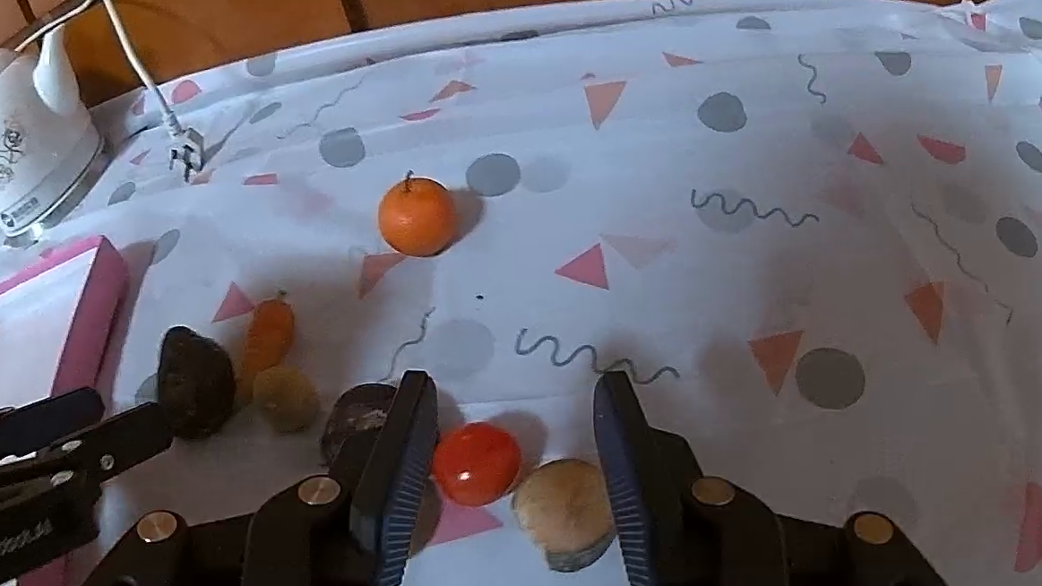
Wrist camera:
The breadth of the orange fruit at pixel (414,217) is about 4 cm.
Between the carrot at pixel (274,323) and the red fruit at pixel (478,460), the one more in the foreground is the red fruit.
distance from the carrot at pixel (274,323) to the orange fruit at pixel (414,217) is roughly 8 cm
